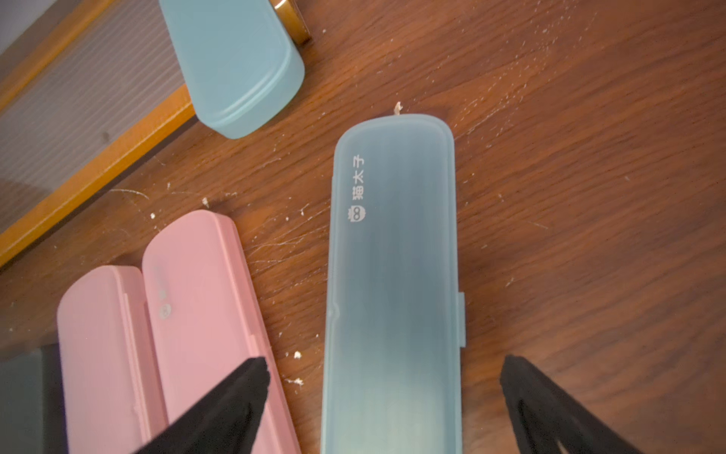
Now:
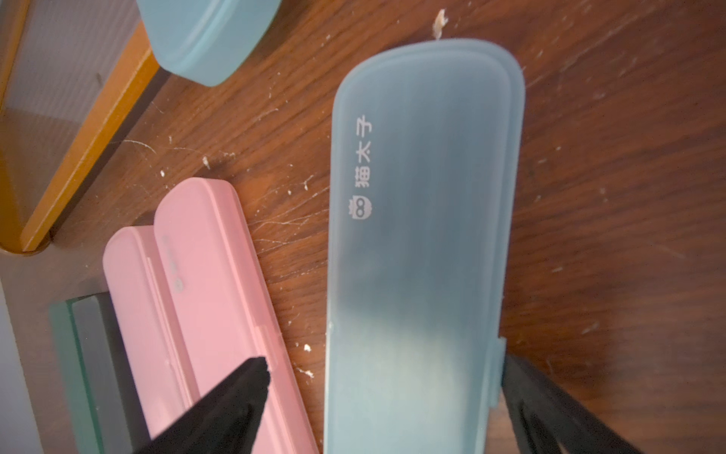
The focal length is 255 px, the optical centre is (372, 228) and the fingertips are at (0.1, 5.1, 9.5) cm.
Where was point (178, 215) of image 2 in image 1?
[180, 242]
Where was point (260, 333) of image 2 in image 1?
[254, 341]
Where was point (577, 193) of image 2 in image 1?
[487, 198]
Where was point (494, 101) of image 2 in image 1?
[437, 148]
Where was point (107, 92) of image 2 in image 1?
[117, 146]
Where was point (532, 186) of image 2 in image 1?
[462, 196]
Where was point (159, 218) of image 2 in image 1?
[151, 250]
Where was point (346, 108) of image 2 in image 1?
[344, 151]
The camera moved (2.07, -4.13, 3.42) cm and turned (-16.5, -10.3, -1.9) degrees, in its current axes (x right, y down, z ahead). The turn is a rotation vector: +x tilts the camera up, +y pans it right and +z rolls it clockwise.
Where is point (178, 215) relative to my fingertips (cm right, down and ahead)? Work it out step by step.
Match in image 1: (180, 242)
Lens distortion: small
Without the rotation = (180, 242) rotated by (16.5, 10.3, 1.9) degrees = (241, 165)
Disparity in x = 241 - 178 = 63 px
Pixels from centre = 241 - 372 = -131 px
Depth = (focal length * move right - pixels from centre * move ahead) / disparity = (255 * 2.07 - (-131) * 3.42) / 63 = (527.85 - (-448.02)) / 63 = 975.87 / 63 = 15.5 cm
Right of the camera = (x - centre x) * depth / focal length = (178 - 372) * 15.5 / 255 = -11.8 cm
Down from the camera = (y - centre y) * depth / focal length = (215 - 228) * 15.5 / 255 = -0.8 cm
From the fingertips = (right, down, depth) - fingertips = (-11.8, -0.8, 15.5) - (0.1, 5.1, 9.5) = (-11.9, -5.9, 6.0) cm
If I closed now, would that point be between the fingertips? no
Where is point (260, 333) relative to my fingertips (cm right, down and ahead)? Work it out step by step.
Match in image 1: (254, 341)
Lens distortion: small
Without the rotation = (254, 341) rotated by (16.5, 10.3, 1.9) degrees = (310, 254)
Disparity in y = 254 - 333 = -79 px
Pixels from centre = 254 - 228 = 26 px
Depth = (focal length * move down - pixels from centre * move ahead) / disparity = (255 * (-4.13) - 26 * 3.42) / (-79) = (-1053.15 - 88.92) / (-79) = -1142.07 / (-79) = 14.5 cm
Right of the camera: about -6.4 cm
Down from the camera: about 5.6 cm
From the fingertips = (right, down, depth) - fingertips = (-6.4, 5.6, 14.5) - (0.1, 5.1, 9.5) = (-6.5, 0.5, 5.0) cm
If I closed now, would that point be between the fingertips? no
